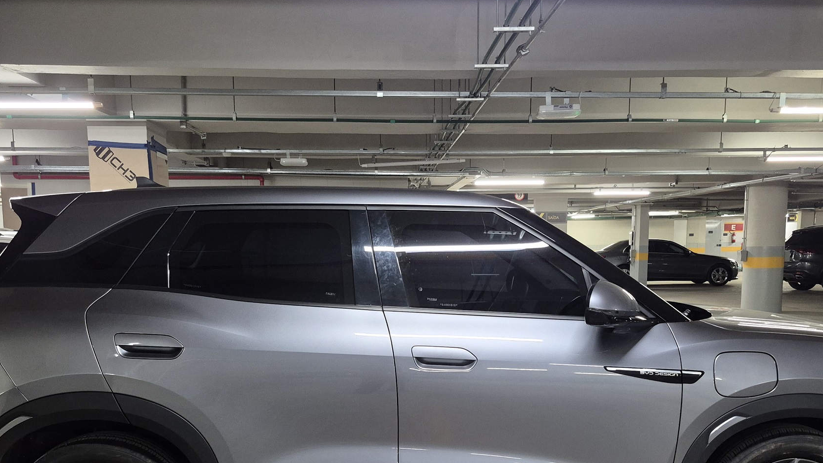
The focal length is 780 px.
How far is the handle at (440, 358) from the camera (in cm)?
288.7
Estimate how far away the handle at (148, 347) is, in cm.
284.4
